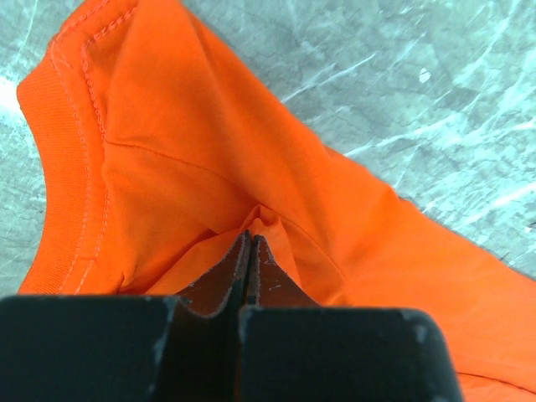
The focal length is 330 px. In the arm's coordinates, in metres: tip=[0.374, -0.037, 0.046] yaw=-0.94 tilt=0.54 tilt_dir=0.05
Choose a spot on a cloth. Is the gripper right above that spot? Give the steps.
Cloth: pixel (172, 155)
Spot straight below the gripper: (241, 218)
Error right in the image ≈ -0.031 m
Error up in the image ≈ 0.037 m
Image right, in the arm's axes = (cos(yaw), sin(yaw)) = (cos(-0.94), sin(-0.94)) = (0.590, -0.808)
Image up, in the arm's axes = (-sin(yaw), cos(yaw)) = (0.808, 0.590)
Move = error right × image right + error up × image up = -0.031 × (0.590, -0.808) + 0.037 × (0.808, 0.590) = (0.012, 0.047) m
Target = tip + move = (0.374, -0.037) + (0.012, 0.047) = (0.386, 0.010) m
Distance to move = √(0.012² + 0.047²) = 0.049 m
Lined up (within 0.02 m)? 0.049 ≥ 0.02, so no
